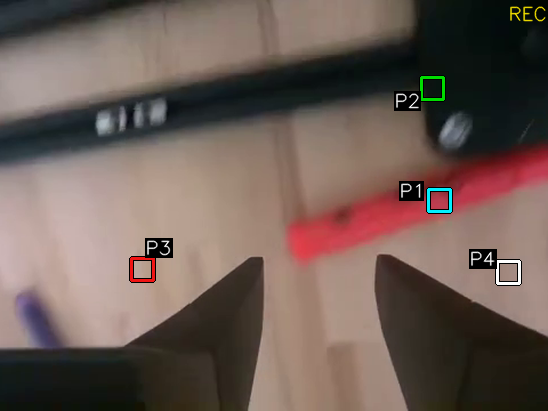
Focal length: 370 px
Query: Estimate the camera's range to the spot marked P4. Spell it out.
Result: Sixteen centimetres
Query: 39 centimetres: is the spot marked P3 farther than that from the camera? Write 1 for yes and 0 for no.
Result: 0
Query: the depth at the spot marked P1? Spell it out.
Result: Fifteen centimetres
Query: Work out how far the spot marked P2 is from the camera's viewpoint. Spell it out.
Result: Thirteen centimetres
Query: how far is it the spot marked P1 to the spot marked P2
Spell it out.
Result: Five centimetres
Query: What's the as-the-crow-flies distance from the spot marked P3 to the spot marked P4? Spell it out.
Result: Nineteen centimetres
